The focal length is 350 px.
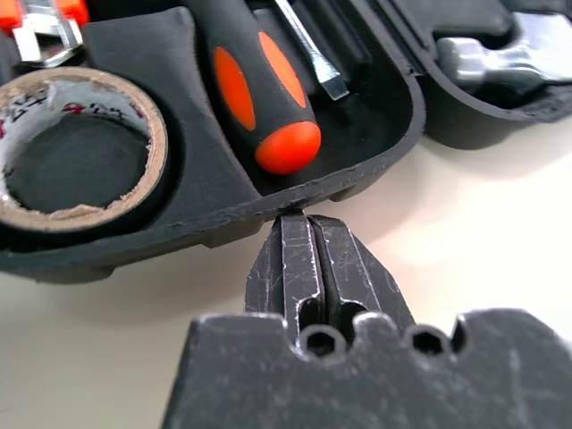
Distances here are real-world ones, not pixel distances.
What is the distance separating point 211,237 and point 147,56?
0.065 metres

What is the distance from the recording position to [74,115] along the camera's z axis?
10.8 centimetres

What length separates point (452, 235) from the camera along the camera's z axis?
131 mm

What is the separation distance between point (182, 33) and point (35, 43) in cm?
4.7

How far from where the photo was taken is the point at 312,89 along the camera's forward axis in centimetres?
13.3

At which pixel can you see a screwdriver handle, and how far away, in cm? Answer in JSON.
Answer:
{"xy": [258, 99], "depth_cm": 11.1}

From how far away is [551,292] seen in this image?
0.413ft

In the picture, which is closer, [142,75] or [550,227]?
[142,75]

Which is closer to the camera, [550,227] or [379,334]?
[379,334]

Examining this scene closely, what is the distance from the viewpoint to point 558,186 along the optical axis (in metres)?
0.145

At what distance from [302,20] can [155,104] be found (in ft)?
0.244

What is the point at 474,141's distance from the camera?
142mm

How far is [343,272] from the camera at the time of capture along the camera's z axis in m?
0.071

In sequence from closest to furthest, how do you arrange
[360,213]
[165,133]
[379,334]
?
1. [379,334]
2. [165,133]
3. [360,213]

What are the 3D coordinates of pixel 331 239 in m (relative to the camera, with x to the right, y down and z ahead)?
(0.011, 0.006, 0.082)

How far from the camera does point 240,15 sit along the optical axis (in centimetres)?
12.0

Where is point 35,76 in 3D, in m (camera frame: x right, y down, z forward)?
(-0.069, -0.038, 0.097)

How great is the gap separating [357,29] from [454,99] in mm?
46
